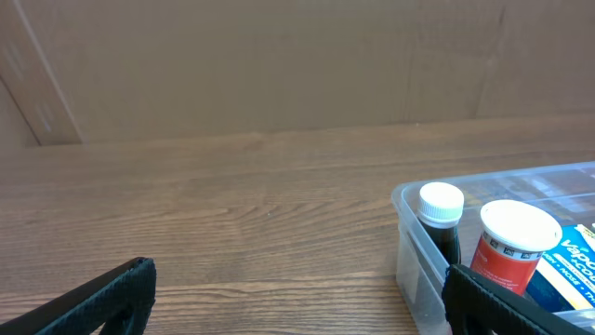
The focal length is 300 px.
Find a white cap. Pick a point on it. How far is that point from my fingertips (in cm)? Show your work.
Where the fingertips would meet: at (295, 275), depth ≈ 9.5 cm
White cap: at (441, 195), depth ≈ 21.0 cm
Ahead = object depth − fingertip depth = 21.0 − 9.5 = 11.5 cm
Right of the fingertips ≈ 10.0 cm
Down from the fingertips ≈ -1.4 cm
Distance = √(ahead² + right² + down²) = √(11.5² + 10.0² + (-1.4)²) = 15.3 cm
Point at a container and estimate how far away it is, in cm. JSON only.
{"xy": [554, 187], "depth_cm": 26.1}
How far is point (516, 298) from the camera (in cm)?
7.0
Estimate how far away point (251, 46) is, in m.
0.526
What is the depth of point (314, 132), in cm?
59.8
